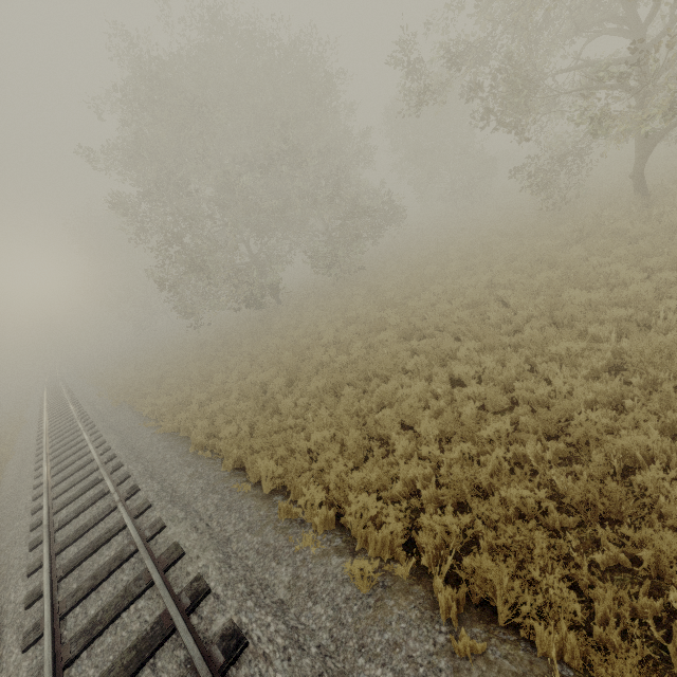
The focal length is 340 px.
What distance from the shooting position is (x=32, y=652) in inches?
215

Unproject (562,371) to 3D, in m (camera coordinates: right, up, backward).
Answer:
(4.53, -0.67, -6.86)

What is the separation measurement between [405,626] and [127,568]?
5407 millimetres

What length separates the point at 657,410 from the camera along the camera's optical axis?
204 inches

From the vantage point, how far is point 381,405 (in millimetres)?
8820

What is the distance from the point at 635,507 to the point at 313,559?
428 cm

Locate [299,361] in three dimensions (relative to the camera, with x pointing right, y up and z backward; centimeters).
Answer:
(-151, -89, -1325)

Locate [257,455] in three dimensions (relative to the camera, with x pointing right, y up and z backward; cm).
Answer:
(-204, -295, -855)

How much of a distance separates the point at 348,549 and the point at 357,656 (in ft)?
4.56

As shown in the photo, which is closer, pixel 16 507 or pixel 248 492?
pixel 248 492

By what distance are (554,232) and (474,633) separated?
16.1 metres

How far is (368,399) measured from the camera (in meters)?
9.06

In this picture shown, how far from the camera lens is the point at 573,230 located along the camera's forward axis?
1294 centimetres

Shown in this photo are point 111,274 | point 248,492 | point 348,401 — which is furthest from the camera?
point 111,274

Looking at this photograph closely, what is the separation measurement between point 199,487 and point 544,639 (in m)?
7.11

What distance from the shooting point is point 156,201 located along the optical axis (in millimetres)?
18547

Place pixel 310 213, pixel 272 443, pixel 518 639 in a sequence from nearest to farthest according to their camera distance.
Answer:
1. pixel 518 639
2. pixel 272 443
3. pixel 310 213

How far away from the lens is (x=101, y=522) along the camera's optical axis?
8.16 meters

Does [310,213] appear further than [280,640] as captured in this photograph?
Yes

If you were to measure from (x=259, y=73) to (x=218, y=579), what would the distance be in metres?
25.3

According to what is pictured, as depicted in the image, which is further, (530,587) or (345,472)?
(345,472)

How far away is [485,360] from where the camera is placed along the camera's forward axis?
26.3 ft

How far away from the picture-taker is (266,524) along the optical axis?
239 inches
